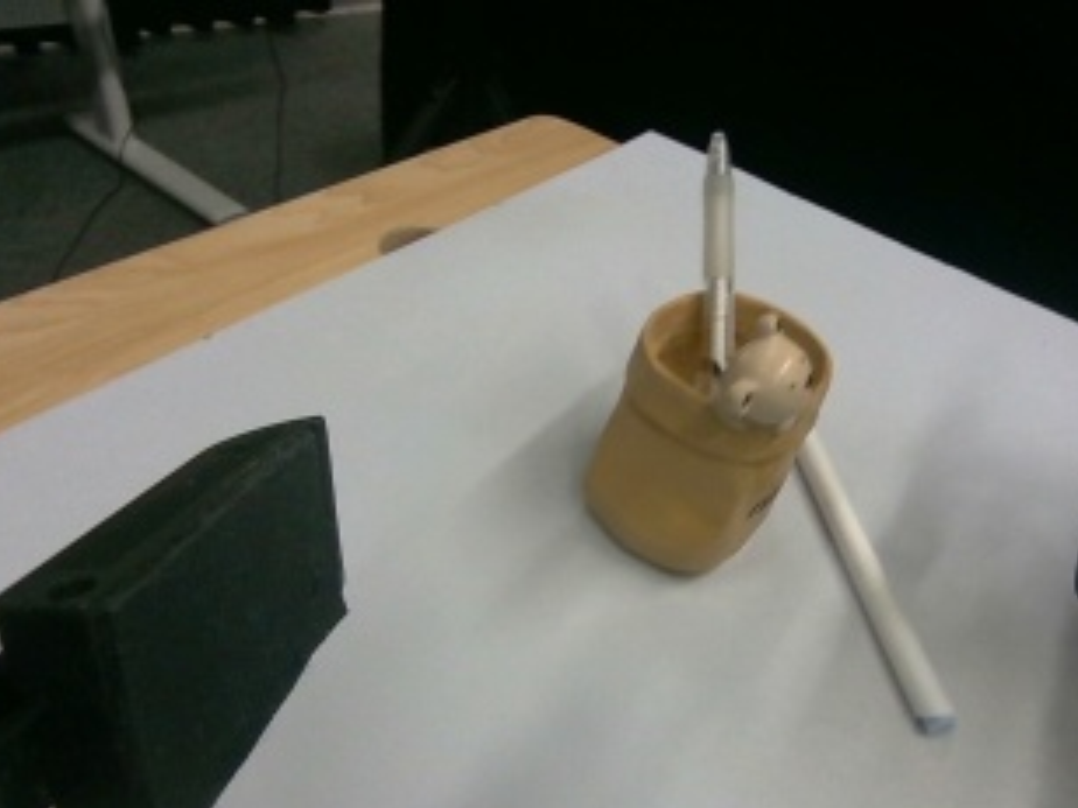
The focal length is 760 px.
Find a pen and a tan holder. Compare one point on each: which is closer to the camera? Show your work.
Pen: at (715, 173), depth ≈ 28.9 cm
Tan holder: at (684, 480), depth ≈ 26.0 cm
Compare the depths: 26.0 < 28.9
Answer: tan holder
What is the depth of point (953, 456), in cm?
38.0
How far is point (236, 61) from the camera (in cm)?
197.4
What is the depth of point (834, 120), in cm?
93.5
